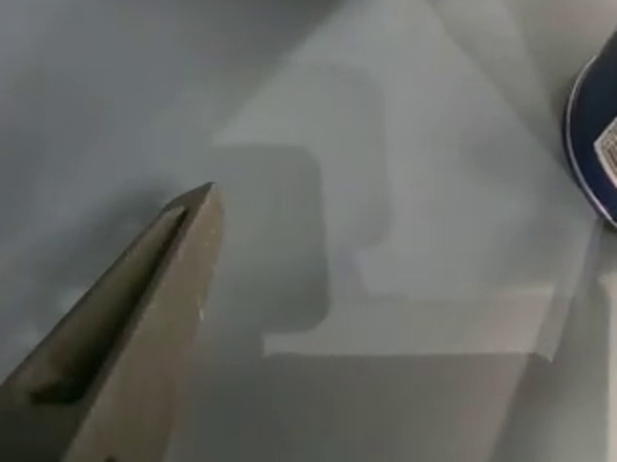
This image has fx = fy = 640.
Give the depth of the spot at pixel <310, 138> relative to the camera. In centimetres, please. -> 15.9 cm
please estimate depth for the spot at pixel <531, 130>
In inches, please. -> 6.1 in
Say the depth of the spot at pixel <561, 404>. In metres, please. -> 0.133 m
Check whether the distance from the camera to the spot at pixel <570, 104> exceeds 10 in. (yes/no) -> No
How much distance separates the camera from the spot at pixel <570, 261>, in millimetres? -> 143 mm
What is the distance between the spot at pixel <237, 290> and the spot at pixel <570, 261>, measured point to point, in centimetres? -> 7.7 cm
